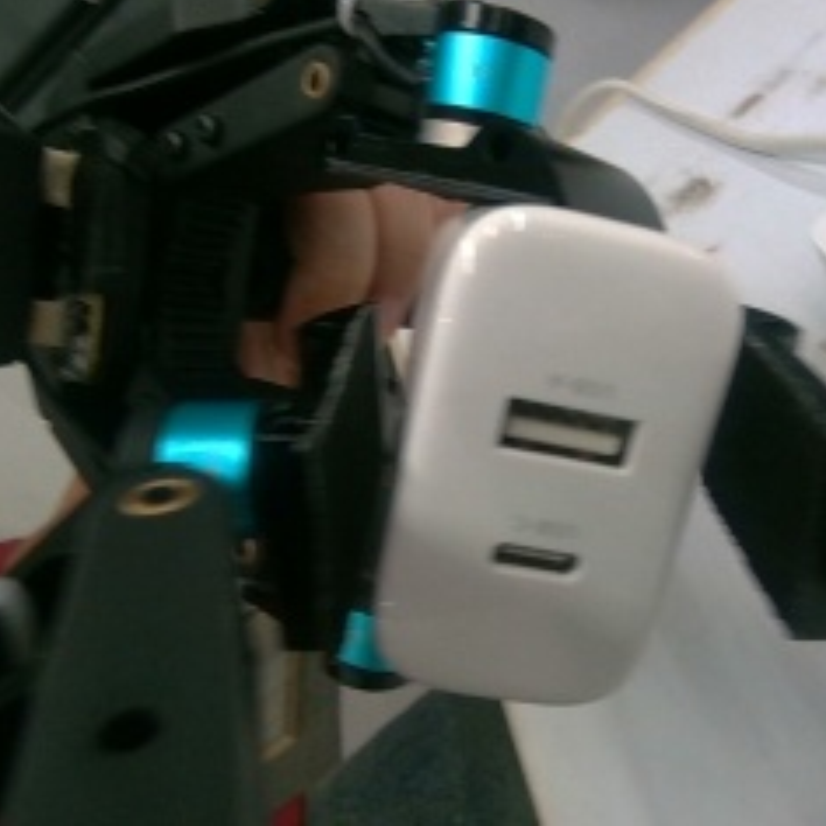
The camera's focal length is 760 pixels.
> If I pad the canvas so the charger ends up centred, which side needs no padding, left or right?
Left.
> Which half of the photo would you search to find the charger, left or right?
Right.
